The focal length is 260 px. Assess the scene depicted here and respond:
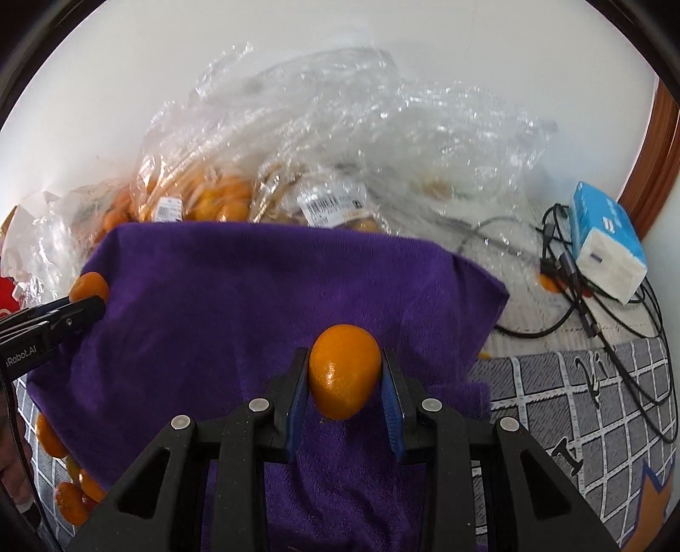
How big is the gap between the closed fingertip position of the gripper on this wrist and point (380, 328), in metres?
0.038

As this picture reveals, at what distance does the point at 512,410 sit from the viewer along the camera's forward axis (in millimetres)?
123

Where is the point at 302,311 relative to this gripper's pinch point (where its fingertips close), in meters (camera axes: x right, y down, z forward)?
(-0.029, -0.022, 0.043)

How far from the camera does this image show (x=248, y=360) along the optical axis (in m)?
0.151

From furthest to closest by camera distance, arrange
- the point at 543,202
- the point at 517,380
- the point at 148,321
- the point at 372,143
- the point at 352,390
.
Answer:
the point at 543,202 > the point at 372,143 > the point at 148,321 > the point at 517,380 > the point at 352,390

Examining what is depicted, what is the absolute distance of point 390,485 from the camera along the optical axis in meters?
0.102

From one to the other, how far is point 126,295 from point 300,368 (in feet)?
0.692

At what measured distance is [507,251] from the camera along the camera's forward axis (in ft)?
0.651

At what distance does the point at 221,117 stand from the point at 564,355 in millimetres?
375

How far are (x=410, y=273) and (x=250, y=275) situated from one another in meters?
0.117

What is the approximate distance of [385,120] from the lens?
0.611 ft

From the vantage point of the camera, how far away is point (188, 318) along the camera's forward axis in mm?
171

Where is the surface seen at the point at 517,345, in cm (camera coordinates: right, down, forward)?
(11.9, 4.0, 15.1)

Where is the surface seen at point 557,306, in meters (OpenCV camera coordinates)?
(0.183, 0.015, 0.170)

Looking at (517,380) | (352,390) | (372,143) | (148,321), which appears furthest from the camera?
(372,143)

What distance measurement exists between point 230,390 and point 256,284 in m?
0.080

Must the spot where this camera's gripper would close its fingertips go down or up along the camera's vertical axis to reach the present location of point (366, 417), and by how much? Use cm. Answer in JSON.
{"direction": "down", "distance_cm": 3.2}

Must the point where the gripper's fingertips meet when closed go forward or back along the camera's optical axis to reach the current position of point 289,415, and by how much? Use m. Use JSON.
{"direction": "back", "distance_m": 0.056}

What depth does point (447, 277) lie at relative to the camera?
148mm

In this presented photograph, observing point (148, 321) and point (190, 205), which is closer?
point (148, 321)

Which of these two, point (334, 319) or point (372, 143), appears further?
point (372, 143)

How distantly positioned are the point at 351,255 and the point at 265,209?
8.7cm

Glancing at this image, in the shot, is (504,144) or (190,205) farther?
(190,205)

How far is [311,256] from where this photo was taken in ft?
0.587

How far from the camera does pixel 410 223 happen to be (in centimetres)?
19.8

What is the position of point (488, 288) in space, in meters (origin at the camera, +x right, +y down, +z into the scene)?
(0.099, 0.000, 0.162)

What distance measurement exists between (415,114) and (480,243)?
0.406 feet
